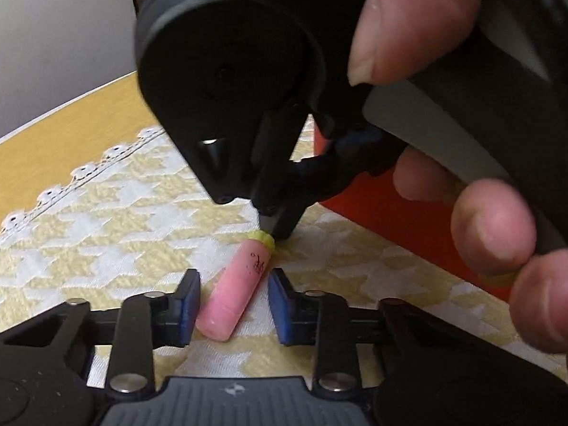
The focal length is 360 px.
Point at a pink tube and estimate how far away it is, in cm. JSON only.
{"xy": [217, 321], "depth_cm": 14.5}
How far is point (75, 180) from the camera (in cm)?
26.5
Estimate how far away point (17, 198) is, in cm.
25.6
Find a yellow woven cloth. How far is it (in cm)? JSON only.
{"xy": [133, 220], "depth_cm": 22.2}
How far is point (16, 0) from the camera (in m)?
0.793
